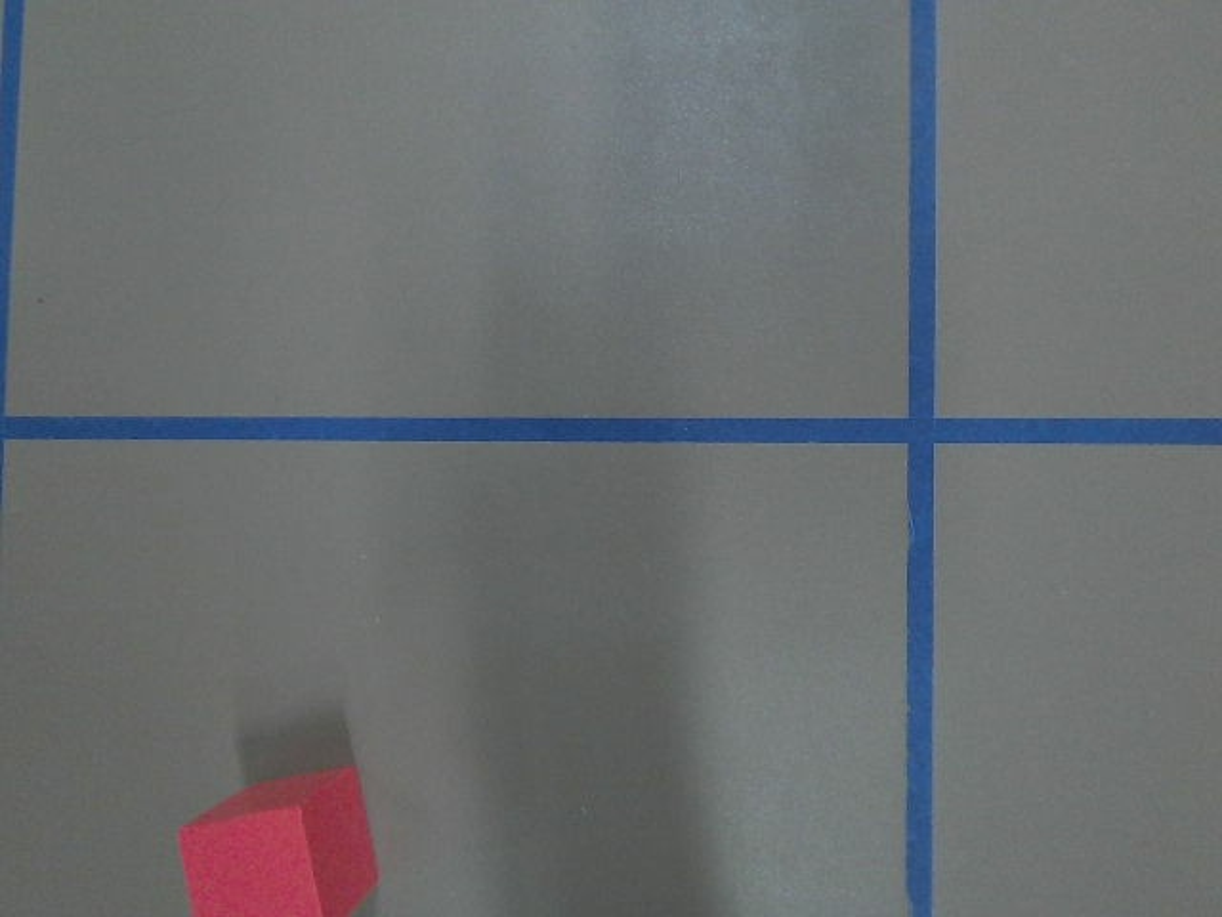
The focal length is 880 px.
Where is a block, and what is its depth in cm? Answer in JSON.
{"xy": [281, 849], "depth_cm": 32.2}
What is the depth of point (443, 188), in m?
0.374
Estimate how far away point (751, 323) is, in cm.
35.8
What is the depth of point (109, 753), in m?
0.385
